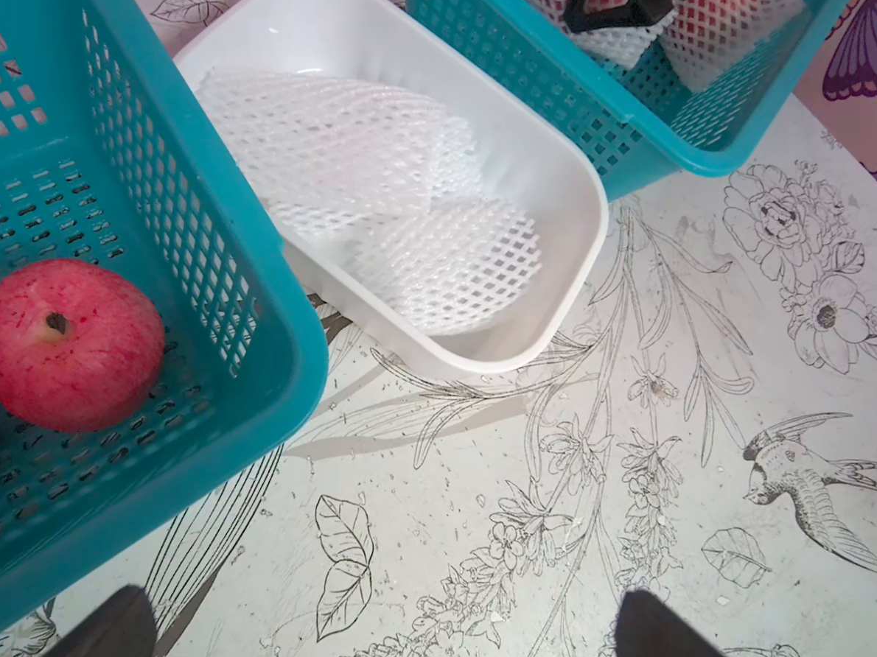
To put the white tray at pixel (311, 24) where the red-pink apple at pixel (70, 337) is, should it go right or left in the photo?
left
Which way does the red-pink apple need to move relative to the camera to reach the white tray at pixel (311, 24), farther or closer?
farther
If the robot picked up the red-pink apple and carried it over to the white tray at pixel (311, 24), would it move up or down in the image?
up
